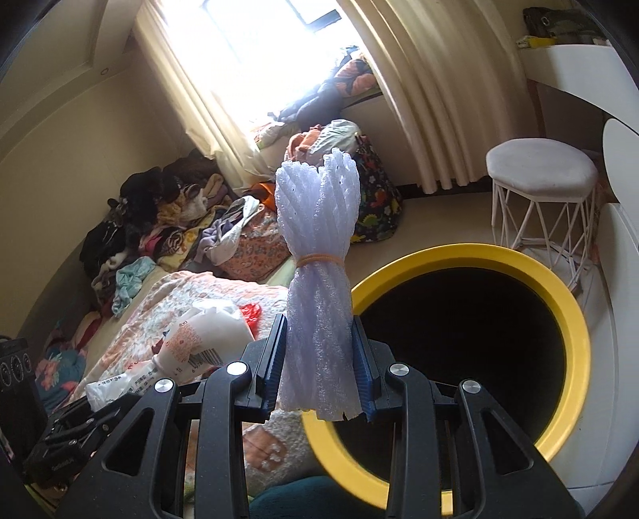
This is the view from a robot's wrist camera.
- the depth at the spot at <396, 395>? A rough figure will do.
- 0.07 m
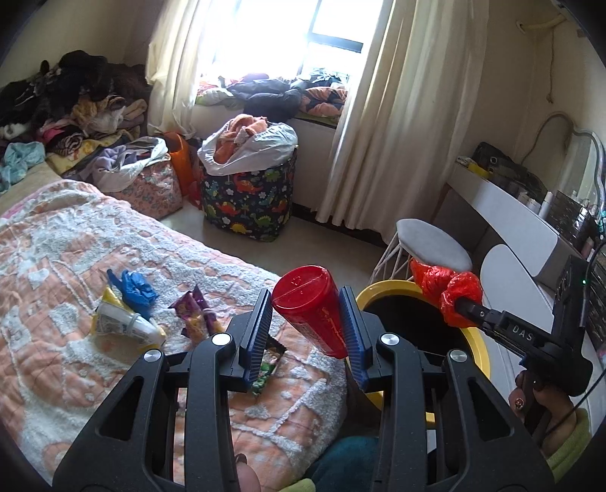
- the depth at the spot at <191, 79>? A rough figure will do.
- 1.15 m
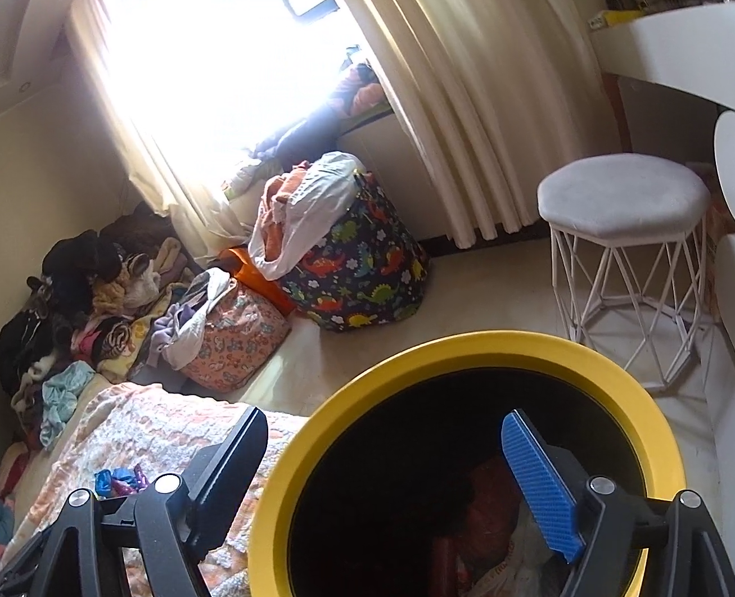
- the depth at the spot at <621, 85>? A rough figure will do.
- 0.69 m
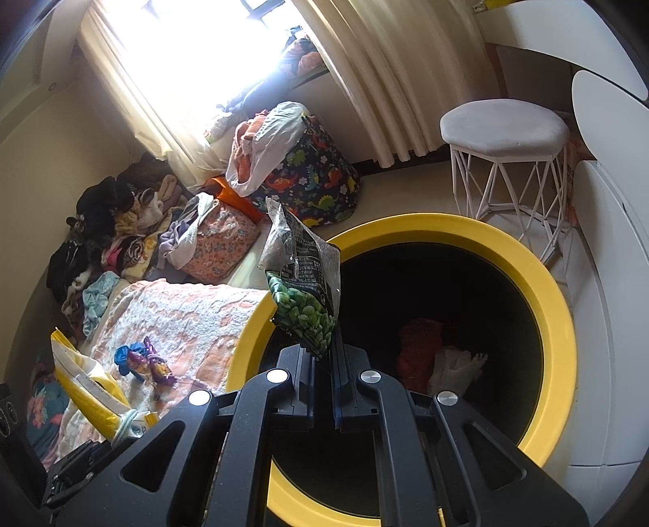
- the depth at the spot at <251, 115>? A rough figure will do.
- 1.20 m
